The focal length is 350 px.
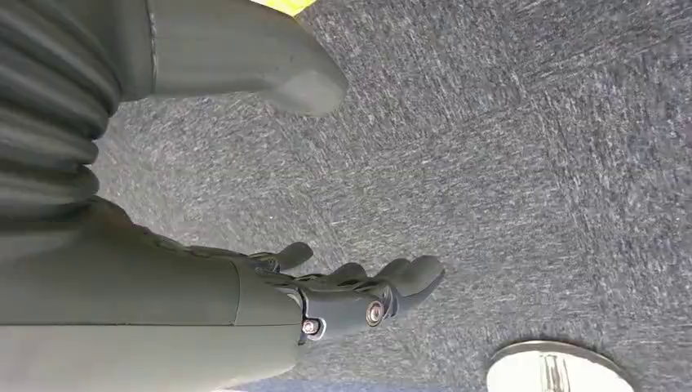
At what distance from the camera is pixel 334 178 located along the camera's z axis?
0.723m

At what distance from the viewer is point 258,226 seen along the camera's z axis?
34.93 inches

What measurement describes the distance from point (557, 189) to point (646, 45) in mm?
214

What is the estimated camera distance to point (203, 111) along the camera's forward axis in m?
0.789

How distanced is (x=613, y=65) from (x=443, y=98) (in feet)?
0.722

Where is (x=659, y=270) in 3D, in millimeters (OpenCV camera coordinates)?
(485, 112, 542)

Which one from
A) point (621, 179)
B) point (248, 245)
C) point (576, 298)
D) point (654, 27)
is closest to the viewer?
point (654, 27)

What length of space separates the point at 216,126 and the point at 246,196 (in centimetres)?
17.7

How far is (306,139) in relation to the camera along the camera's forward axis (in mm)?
708

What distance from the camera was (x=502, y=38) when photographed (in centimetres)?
48.9

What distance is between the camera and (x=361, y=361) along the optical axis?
95.1 centimetres

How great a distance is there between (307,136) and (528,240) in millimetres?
449

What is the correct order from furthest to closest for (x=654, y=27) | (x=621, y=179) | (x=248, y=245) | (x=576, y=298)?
1. (x=248, y=245)
2. (x=576, y=298)
3. (x=621, y=179)
4. (x=654, y=27)

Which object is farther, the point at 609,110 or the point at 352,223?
the point at 352,223

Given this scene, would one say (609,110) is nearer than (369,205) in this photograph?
Yes

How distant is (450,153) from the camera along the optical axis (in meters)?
0.597

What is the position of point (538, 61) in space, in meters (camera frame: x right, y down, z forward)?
(0.265, -0.189, 0.484)

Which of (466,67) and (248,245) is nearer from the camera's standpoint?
(466,67)

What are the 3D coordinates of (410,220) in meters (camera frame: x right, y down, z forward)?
(0.124, 0.044, 0.691)

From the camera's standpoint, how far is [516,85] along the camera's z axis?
0.508m

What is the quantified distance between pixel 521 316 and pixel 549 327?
0.051 meters

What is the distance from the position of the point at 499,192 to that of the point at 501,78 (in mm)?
185

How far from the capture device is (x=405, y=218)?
0.694m
